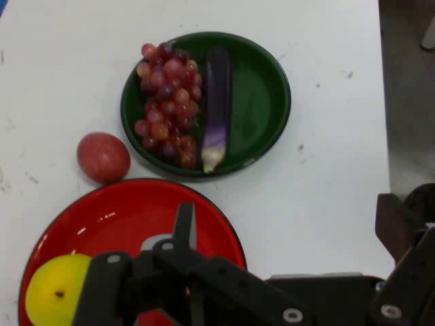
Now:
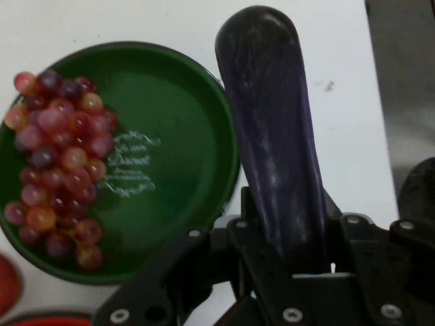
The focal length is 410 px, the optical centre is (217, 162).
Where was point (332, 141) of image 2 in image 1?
[349, 110]
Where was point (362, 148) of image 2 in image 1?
[369, 117]
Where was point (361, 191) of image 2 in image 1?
[365, 142]
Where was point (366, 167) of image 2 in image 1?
[370, 129]
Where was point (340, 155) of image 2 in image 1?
[354, 119]
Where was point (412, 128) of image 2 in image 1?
[418, 167]
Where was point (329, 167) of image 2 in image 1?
[345, 125]
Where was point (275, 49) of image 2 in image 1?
out of view
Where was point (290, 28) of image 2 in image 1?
out of view
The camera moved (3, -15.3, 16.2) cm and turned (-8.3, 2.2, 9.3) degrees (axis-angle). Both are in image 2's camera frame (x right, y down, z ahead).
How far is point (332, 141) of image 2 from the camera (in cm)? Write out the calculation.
In image 1: (349, 110)
Lens distortion: small
With the camera's turn undone = (349, 110) rotated by (8.3, -2.2, -9.3) degrees = (321, 29)
Shift in y = 29 - 141 = -112 px
Pixels from centre = 29 - 162 = -133 px
Depth = (focal length × move down - pixels from centre × move ahead) / shift = (410 × (-15.3) - (-133) × 16.2) / (-112) = (-6273 - (-2154.6)) / (-112) = -4118.4 / (-112) = 36.8 cm
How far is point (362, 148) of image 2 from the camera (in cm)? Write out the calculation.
In image 1: (369, 117)
Lens distortion: small
With the camera's turn undone = (369, 117) rotated by (8.3, -2.2, -9.3) degrees = (342, 33)
Shift in y = 33 - 148 = -115 px
Pixels from centre = 33 - 162 = -129 px
Depth = (focal length × move down - pixels from centre × move ahead) / shift = (410 × (-15.3) - (-129) × 16.2) / (-115) = (-6273 - (-2089.8)) / (-115) = -4183.2 / (-115) = 36.4 cm
